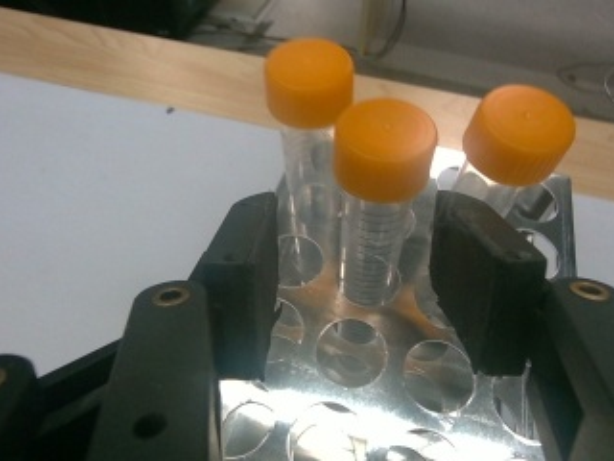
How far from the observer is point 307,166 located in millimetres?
102

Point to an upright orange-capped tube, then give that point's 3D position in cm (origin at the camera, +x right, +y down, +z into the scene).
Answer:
[378,193], at (1.4, -0.7, 8.2)

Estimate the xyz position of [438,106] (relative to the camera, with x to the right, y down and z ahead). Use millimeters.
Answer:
(100, -94, 312)

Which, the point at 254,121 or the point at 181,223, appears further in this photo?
the point at 254,121

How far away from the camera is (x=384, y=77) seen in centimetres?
143.9

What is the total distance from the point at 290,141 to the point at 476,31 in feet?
5.994

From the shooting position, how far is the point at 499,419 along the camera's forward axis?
4.04 inches

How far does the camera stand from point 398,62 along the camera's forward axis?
149.6 cm

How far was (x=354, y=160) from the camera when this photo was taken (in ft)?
0.262

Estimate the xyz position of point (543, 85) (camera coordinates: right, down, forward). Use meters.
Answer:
(0.839, -0.513, 1.430)

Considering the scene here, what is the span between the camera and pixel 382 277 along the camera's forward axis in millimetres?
98

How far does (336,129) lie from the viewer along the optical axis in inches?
3.30

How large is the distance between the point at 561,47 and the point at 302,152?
190.3 cm

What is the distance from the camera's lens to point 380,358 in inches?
4.39

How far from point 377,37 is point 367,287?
160.8cm

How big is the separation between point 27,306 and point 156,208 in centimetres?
7.5

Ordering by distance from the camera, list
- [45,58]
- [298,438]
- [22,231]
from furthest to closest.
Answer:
[45,58], [22,231], [298,438]

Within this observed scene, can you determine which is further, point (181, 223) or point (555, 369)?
point (181, 223)
